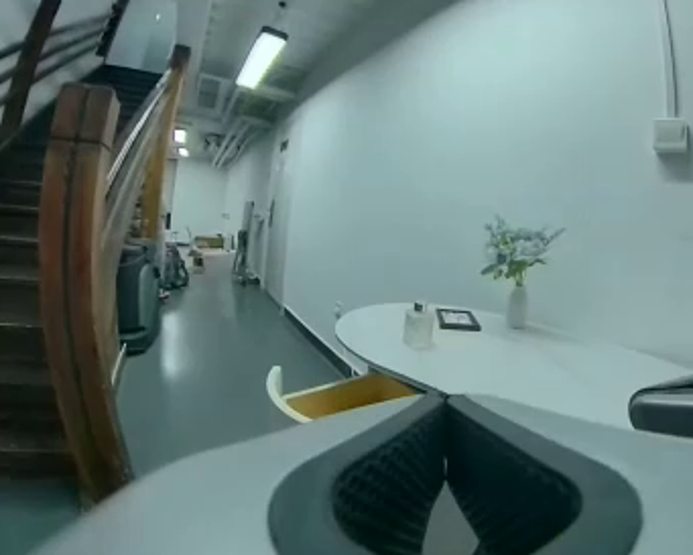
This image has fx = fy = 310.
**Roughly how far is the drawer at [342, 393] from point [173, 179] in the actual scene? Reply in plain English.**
Around 4.957 m, point to point.

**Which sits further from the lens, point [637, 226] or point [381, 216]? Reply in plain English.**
The farther one is point [381, 216].

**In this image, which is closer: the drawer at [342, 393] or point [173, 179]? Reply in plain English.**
The drawer at [342, 393], by the look of it.

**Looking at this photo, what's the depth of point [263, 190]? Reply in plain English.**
About 4.154 m.

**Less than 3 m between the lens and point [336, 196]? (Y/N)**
Y

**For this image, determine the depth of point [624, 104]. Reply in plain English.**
Looks like 0.537 m.

